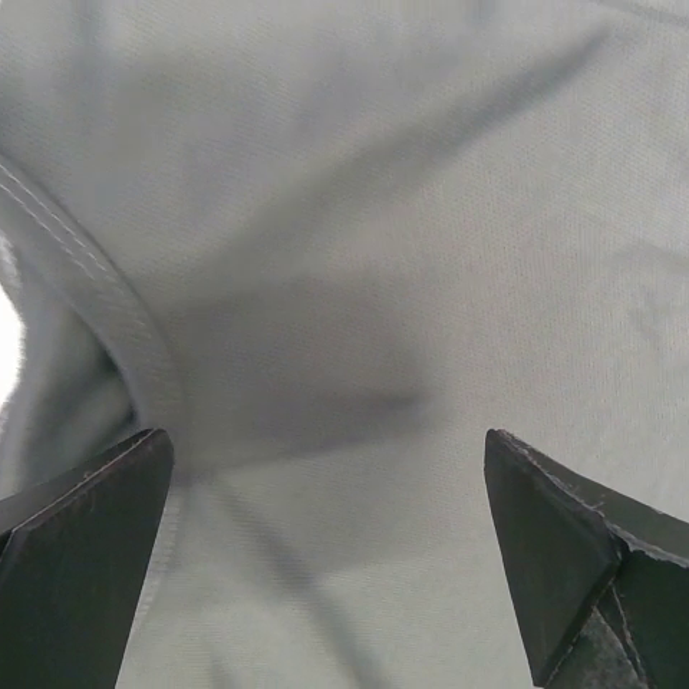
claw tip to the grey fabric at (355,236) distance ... 5.7 centimeters
